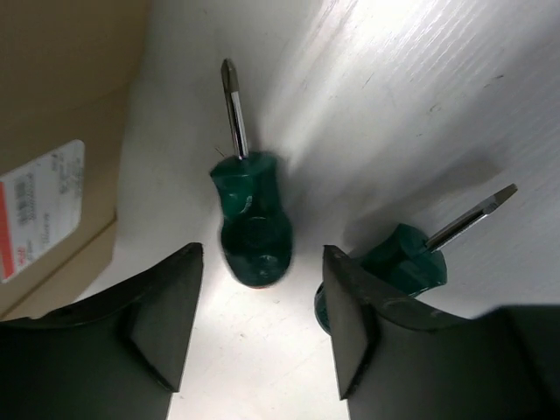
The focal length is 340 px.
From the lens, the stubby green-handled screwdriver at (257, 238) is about 146 mm away.
